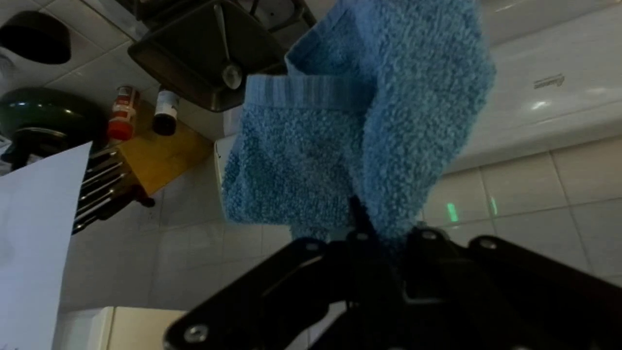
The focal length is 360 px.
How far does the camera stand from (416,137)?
0.388 ft

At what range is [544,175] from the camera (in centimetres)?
60.3

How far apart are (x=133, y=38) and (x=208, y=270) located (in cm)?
50.9

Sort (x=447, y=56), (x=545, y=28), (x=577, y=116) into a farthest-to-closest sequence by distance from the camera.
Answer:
(x=545, y=28), (x=577, y=116), (x=447, y=56)

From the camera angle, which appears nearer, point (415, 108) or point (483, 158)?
point (415, 108)

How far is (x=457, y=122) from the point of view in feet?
0.393

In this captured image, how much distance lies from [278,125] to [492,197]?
0.579 meters

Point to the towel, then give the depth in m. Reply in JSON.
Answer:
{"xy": [302, 160], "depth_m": 0.156}

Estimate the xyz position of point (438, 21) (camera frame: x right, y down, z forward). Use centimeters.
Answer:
(4.0, -5.0, 11.4)

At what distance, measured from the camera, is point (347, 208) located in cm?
16.1

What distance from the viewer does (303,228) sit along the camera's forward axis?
166 millimetres

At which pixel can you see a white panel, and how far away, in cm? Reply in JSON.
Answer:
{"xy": [38, 233], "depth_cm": 59.1}

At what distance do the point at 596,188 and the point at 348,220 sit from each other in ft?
1.937

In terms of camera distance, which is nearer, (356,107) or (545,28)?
(356,107)

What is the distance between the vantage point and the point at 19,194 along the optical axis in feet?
2.190

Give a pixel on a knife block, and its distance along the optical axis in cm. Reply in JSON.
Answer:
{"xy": [165, 150], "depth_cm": 82.7}

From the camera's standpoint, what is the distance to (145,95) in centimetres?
79.9

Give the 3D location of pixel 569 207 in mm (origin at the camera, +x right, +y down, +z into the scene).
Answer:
(410, 49, 572)

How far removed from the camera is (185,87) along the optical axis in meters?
0.705

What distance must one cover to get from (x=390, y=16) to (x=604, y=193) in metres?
0.620
